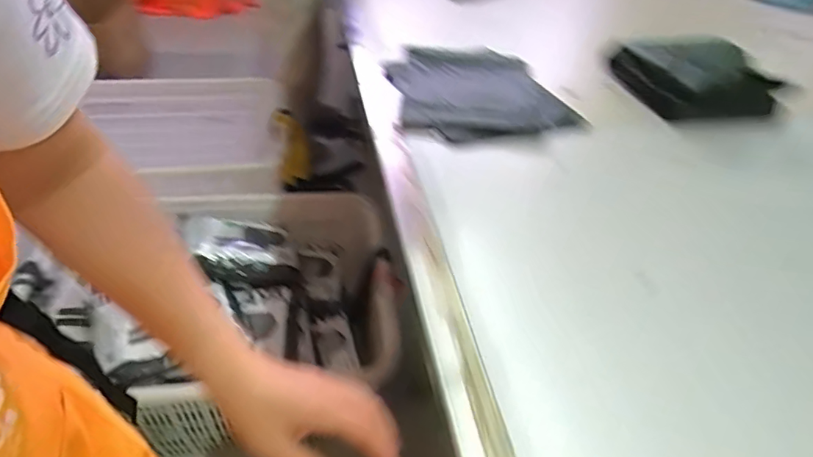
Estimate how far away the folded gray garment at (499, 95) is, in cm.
95.2
